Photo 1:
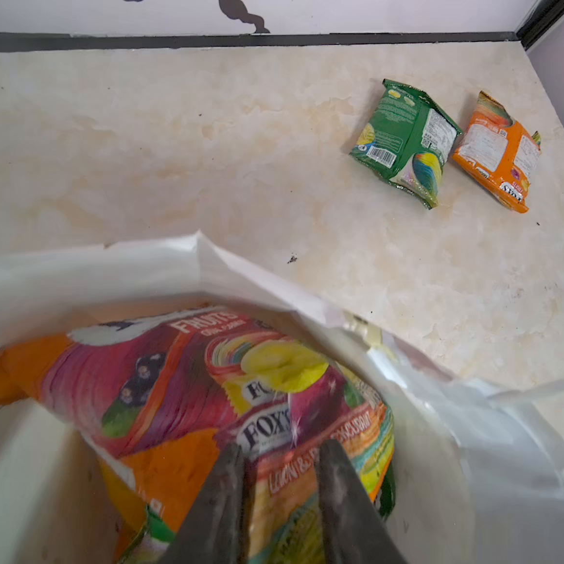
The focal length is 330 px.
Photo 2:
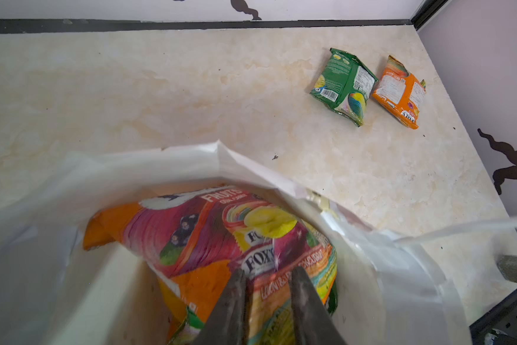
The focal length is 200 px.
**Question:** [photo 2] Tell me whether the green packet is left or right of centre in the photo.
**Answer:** Right.

